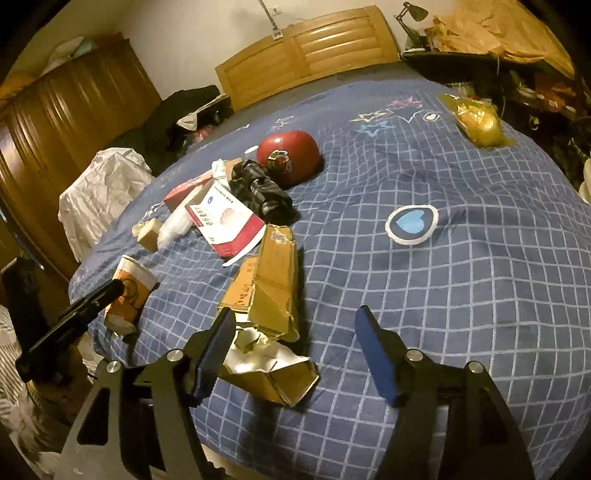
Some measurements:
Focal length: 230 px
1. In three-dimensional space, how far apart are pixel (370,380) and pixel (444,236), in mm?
The distance is about 96 millimetres.
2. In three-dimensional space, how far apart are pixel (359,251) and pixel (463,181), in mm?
The distance is about 113 millimetres.
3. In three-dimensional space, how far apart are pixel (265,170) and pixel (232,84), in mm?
The distance is about 2043 millimetres.
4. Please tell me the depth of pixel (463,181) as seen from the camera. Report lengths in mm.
143 millimetres.
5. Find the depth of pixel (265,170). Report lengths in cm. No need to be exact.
Looks like 23 centimetres.
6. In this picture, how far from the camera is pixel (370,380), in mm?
Pixel (370,380) sits about 95 millimetres away.
